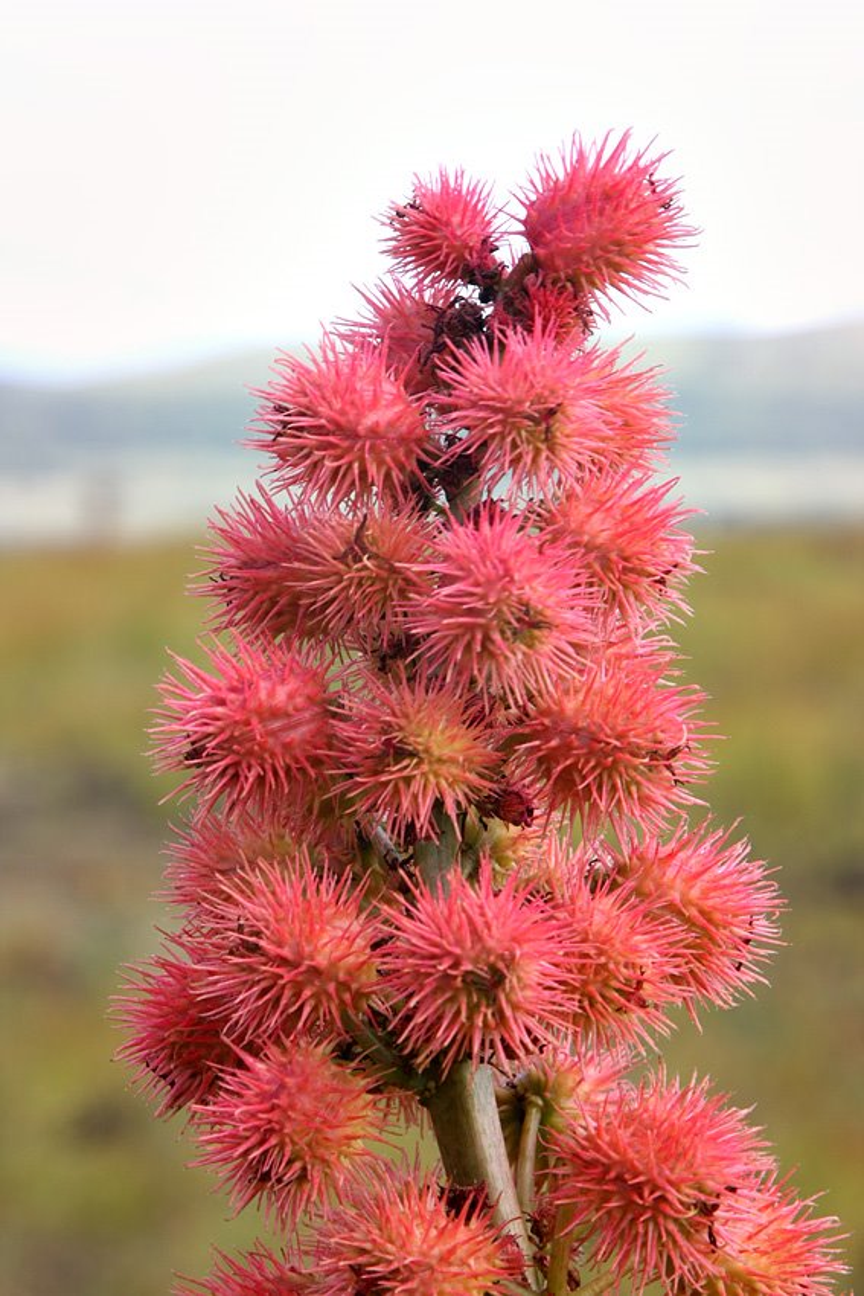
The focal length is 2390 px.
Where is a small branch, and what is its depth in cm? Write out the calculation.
Pixel: (528, 1151)
Edges: (526, 1214), (534, 1093)
Size in pixels = √((534 − 526)² + (1214 − 1093)²) = 121 px
Physical size ≈ 1.9 cm
Depth = focal length × physical size / size in pixels = 2390 × 1.9 / 121 = 37.5 cm
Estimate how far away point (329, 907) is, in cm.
35.1
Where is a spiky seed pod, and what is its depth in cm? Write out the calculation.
Pixel: (412, 1243)
Edges: (319, 1235), (518, 1255)
Size in pixels = √((518 − 319)² + (1255 − 1235)²) = 200 px
Physical size ≈ 2.9 cm
Depth = focal length × physical size / size in pixels = 2390 × 2.9 / 200 = 34.7 cm
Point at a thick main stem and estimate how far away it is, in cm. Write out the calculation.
Pixel: (470, 1093)
Edges: (438, 810), (534, 1286)
Size in pixels = √((534 − 438)² + (1286 − 810)²) = 486 px
Physical size ≈ 7.4 cm
Depth = focal length × physical size / size in pixels = 2390 × 7.4 / 486 = 36.4 cm
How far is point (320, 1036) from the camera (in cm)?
35.6
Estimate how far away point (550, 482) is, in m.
0.36
